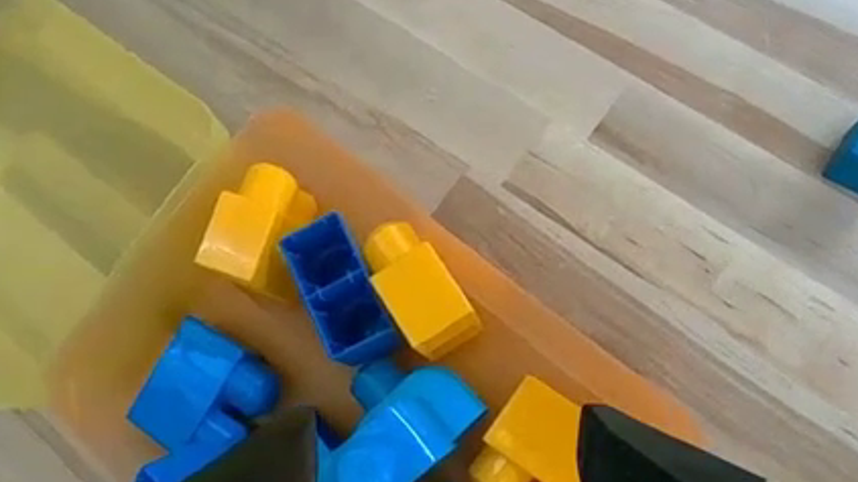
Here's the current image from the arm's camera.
### How long is the tiny blue block located at x=360, y=336, measured along its longest visible side?
(A) 7.0 centimeters
(B) 14.0 centimeters
A

### Set the gripper width for the tiny blue block located at x=360, y=336: how wide is it?
(A) 5.2 centimeters
(B) 3.1 centimeters
(C) 8.5 centimeters
(D) 1.9 centimeters
B

